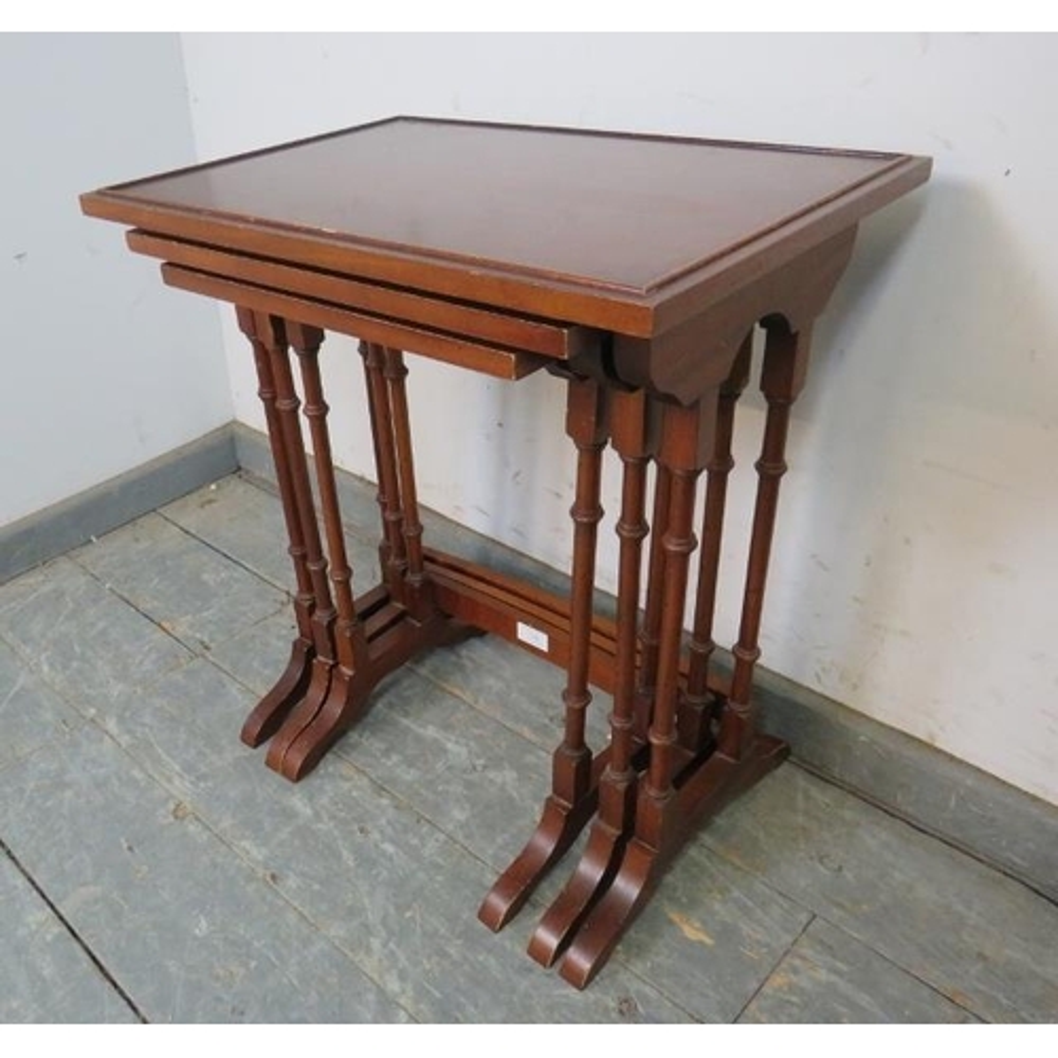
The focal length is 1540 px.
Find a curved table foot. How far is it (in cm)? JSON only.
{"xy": [659, 858], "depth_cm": 126.3}
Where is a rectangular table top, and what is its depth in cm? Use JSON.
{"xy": [521, 212], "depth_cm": 106.3}
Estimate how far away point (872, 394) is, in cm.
124.9
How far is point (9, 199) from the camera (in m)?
1.585
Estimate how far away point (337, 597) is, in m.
1.383
